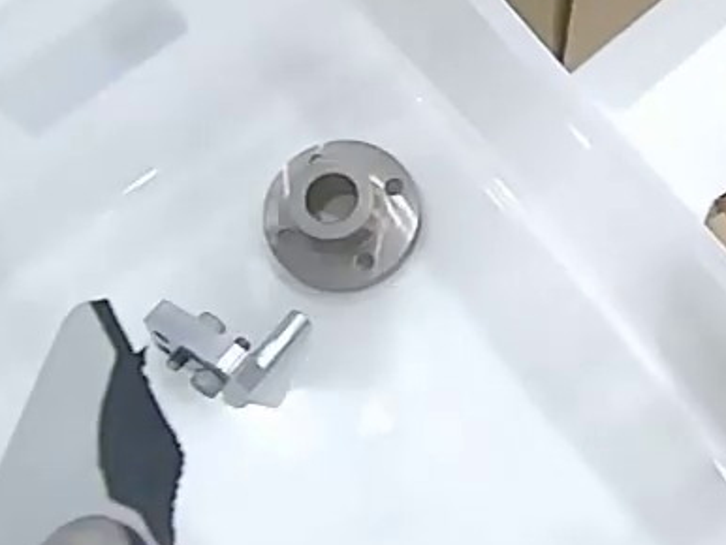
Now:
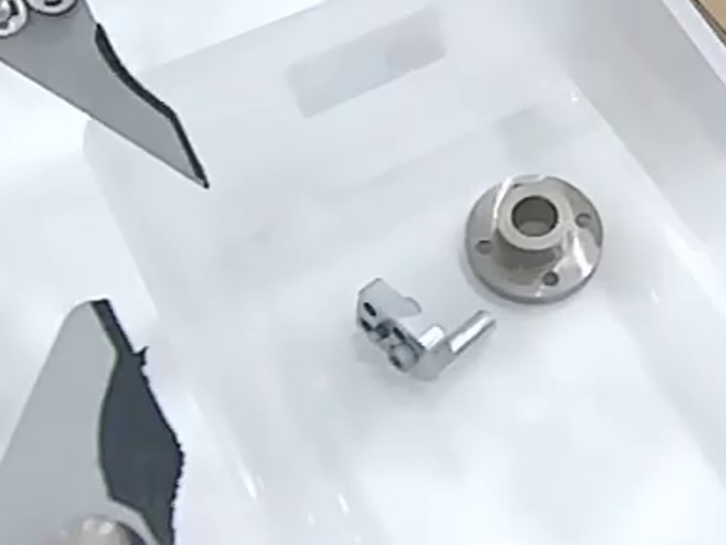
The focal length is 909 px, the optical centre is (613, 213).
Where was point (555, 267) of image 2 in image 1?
[368, 248]
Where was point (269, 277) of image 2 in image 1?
[48, 313]
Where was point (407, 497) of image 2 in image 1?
[239, 531]
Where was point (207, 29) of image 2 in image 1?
out of view
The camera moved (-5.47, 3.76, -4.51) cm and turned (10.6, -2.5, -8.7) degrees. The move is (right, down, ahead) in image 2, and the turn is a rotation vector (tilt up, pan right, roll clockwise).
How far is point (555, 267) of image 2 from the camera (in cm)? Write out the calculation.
Same point in image 1: (368, 248)
Lens distortion: small
Corrected for the turn = (368, 248) rotated by (-10.6, 2.5, 8.7) degrees = (390, 382)
Parallax in x = 390 - 555 = -165 px
Pixels from centre = 390 - 613 = -223 px
Depth = (focal length · move right - pixels from centre · move ahead) / parallax = (909 · (-5.47) - (-223) · (-4.51)) / (-165) = (-4972.23 - 1005.73) / (-165) = -5977.96 / (-165) = 36.2 cm
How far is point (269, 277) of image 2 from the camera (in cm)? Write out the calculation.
Same point in image 1: (48, 313)
Lens distortion: small
Corrected for the turn = (48, 313) rotated by (-10.6, 2.5, 8.7) degrees = (65, 397)
Parallax in x = 65 - 269 = -204 px
Pixels from centre = 65 - 613 = -548 px
Depth = (focal length · move right - pixels from centre · move ahead) / parallax = (909 · (-5.47) - (-548) · (-4.51)) / (-204) = (-4972.23 - 2471.48) / (-204) = -7443.71 / (-204) = 36.5 cm
